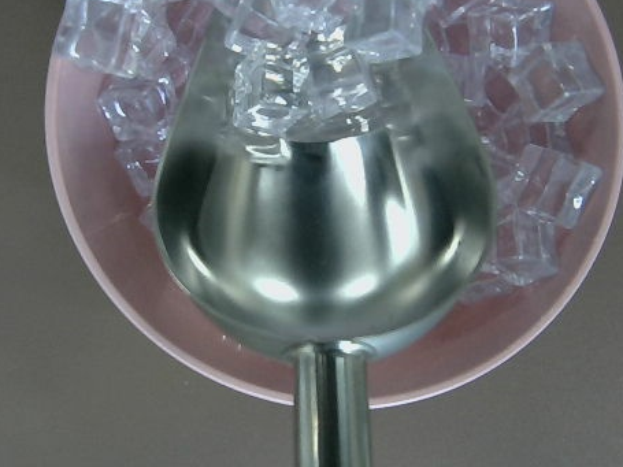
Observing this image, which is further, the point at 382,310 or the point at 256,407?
the point at 256,407

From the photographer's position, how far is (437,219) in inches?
5.55

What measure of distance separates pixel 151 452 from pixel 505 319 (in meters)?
0.172

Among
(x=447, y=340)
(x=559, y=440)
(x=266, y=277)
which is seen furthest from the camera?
(x=559, y=440)

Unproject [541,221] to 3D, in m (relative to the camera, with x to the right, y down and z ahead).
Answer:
(0.085, -0.005, 0.238)

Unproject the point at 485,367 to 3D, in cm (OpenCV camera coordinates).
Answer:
(5.9, 4.5, 21.8)

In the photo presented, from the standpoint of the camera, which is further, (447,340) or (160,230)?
(447,340)

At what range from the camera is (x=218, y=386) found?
0.981 ft

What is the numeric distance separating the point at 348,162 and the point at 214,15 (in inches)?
2.15

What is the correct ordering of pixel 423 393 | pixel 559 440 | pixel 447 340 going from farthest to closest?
pixel 559 440 → pixel 447 340 → pixel 423 393

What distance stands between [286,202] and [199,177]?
0.022 meters

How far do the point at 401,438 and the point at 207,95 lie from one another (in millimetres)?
217

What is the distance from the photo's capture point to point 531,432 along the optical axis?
31.5 centimetres

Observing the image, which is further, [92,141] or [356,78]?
[92,141]

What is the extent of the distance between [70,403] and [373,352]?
20.5cm

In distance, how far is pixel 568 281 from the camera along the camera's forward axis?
0.223 m

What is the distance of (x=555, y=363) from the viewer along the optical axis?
319 millimetres

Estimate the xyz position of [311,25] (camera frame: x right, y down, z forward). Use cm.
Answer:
(0.0, -5.0, 15.1)

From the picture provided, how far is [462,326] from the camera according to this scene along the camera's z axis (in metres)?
0.240

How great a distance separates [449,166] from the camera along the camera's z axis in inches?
5.71

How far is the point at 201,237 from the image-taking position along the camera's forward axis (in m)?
0.140

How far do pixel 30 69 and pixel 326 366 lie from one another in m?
0.241

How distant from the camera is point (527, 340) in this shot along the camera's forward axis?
0.218 meters
